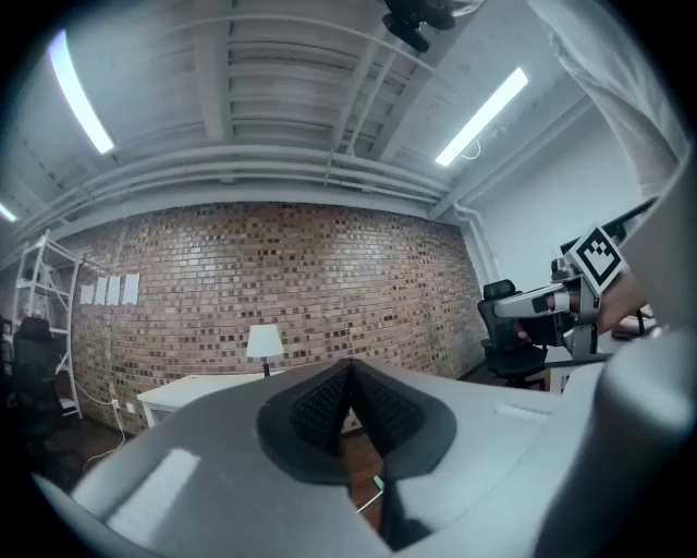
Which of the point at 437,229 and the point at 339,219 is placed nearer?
the point at 339,219

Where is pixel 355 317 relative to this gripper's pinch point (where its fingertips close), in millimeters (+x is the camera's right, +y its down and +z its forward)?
(57, 319, 1403)

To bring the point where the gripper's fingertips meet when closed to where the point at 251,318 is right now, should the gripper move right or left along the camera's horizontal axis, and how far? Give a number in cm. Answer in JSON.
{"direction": "left", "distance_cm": 80.1}

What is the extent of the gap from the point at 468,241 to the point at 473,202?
0.714 meters

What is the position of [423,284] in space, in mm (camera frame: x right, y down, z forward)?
(917, 87, 1924)

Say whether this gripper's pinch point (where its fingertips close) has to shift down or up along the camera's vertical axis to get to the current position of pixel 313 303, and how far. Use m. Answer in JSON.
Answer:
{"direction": "down", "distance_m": 0.172}

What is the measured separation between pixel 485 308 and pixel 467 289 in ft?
3.225

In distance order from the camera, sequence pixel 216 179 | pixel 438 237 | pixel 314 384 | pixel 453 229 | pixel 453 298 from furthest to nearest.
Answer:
pixel 453 229
pixel 438 237
pixel 453 298
pixel 216 179
pixel 314 384

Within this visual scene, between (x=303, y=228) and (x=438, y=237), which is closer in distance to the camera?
(x=303, y=228)

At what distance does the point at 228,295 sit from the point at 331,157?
61.69 inches

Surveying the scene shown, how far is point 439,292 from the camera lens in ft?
6.540

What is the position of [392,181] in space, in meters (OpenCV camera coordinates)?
(0.519, -1.141, 1.750)

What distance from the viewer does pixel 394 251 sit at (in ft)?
6.321

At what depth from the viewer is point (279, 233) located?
4.948ft

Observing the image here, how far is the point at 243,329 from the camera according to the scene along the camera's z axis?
116.2cm

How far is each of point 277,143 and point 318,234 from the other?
3.958ft

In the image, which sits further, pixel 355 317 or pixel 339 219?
pixel 339 219

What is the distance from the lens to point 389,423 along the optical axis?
0.065 meters

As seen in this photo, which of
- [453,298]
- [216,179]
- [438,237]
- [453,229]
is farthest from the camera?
[453,229]

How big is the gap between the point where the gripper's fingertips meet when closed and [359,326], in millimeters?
1448

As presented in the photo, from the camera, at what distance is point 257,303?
126.1 centimetres

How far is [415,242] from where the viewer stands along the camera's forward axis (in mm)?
2110

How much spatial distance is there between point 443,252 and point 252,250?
2.502m

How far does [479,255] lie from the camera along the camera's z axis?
2.455m

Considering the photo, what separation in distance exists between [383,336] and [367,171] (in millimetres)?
1962

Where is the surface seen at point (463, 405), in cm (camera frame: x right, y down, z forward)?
(4.7, 5.3, 4.9)

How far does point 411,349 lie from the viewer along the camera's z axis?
1.604 m
